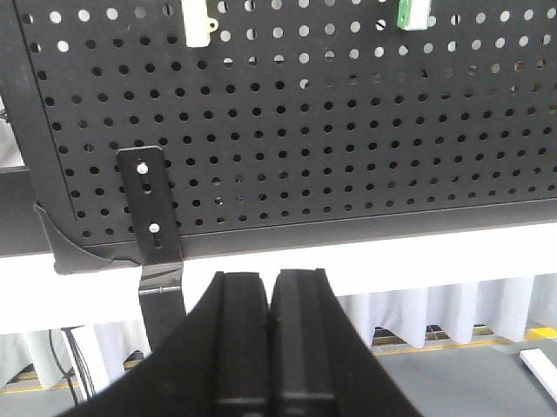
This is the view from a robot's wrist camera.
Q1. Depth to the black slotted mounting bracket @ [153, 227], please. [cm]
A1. About 31.0cm.

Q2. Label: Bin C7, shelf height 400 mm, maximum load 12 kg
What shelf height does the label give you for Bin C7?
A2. 400 mm

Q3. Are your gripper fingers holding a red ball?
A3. No, there is no red ball in your gripper fingers.

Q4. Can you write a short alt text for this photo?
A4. A robot's dark gripper points toward a black perforated panel above a white surface, with yellow lines on the floor beyond.

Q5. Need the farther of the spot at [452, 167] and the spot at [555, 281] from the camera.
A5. The spot at [555, 281].

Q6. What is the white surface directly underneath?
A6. The black perforated panel

